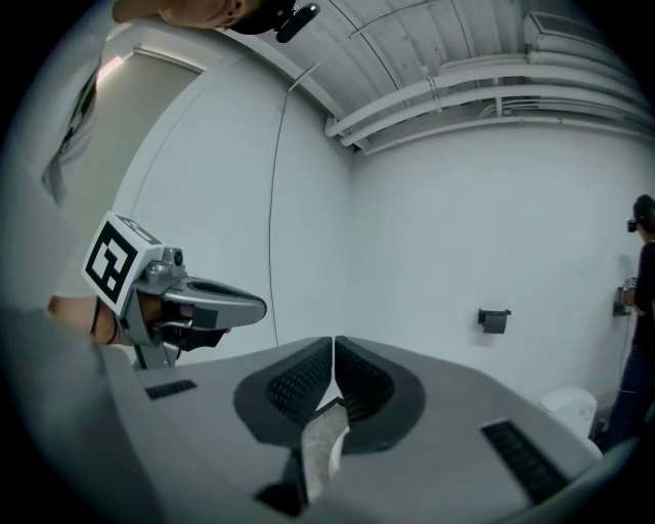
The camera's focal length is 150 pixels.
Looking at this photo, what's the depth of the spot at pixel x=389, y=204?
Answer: Around 1.22 meters.
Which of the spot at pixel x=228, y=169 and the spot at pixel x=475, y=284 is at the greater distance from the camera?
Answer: The spot at pixel x=475, y=284.
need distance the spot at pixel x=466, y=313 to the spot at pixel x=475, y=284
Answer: Around 0.19 meters.
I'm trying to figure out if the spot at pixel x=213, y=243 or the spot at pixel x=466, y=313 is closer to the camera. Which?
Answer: The spot at pixel x=213, y=243.
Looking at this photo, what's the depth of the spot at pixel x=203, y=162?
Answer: Around 0.52 meters.
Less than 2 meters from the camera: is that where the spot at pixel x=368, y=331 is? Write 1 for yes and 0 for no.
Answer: 1
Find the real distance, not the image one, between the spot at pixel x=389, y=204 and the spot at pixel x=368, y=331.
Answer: Around 1.07 meters.
